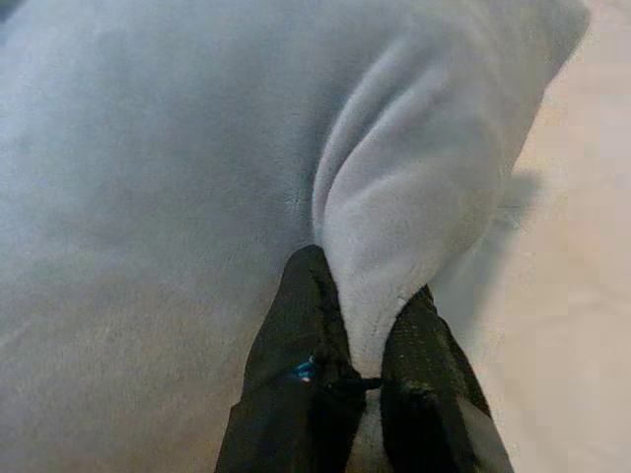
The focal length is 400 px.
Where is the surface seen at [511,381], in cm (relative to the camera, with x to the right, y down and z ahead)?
(11.8, 8.9, 24.0)

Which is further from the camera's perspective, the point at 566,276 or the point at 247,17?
the point at 566,276

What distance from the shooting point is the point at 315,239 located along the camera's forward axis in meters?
0.093

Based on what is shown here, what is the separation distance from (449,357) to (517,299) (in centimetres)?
24.5

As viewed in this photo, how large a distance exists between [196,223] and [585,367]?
246 mm

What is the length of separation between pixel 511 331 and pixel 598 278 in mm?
75

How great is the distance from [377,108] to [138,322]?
74 mm

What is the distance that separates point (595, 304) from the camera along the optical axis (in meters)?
0.260

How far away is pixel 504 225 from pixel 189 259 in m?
0.291

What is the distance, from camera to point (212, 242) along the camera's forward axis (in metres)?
0.101

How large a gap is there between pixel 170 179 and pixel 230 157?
0.054 ft

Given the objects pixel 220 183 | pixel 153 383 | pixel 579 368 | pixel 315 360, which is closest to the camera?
pixel 315 360

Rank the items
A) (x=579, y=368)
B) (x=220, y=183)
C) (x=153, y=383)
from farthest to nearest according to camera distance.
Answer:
(x=579, y=368) → (x=220, y=183) → (x=153, y=383)

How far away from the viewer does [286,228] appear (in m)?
0.101

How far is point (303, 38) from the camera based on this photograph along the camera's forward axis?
0.104 m

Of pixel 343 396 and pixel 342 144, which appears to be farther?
pixel 342 144

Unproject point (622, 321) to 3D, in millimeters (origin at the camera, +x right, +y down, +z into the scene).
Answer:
(192, 55, 249)

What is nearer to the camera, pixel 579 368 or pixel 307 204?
pixel 307 204

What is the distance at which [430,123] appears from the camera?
92 millimetres

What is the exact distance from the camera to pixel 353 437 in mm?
65

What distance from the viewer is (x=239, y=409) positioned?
0.062 metres

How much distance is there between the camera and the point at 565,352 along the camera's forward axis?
244mm

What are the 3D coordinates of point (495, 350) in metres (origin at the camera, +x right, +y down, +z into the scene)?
(0.116, 0.075, 0.255)
